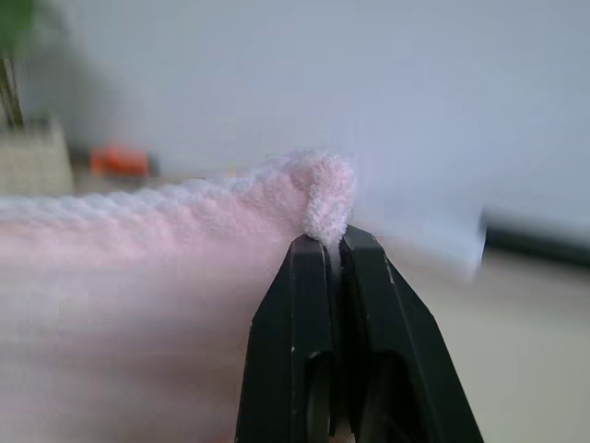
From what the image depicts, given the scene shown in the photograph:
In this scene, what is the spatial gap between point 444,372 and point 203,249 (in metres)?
0.073

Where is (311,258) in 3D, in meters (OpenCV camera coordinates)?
(0.004, 0.008, 0.075)

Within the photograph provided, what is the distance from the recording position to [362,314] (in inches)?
2.48

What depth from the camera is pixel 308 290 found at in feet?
0.220

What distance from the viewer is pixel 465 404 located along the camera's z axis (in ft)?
0.183

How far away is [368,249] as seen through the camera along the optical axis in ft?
0.248

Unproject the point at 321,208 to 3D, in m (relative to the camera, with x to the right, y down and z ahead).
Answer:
(0.007, -0.003, 0.089)

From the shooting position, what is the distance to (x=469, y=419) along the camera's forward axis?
5.5 cm

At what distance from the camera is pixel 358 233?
84 mm

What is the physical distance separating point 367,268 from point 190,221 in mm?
63

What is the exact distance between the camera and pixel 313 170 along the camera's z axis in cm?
9.3

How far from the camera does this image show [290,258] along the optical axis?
0.249 ft

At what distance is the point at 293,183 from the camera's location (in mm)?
100

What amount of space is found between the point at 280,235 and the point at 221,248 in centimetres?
1.9

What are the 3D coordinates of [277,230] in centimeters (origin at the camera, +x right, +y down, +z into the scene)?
(-0.4, 0.3, 10.2)
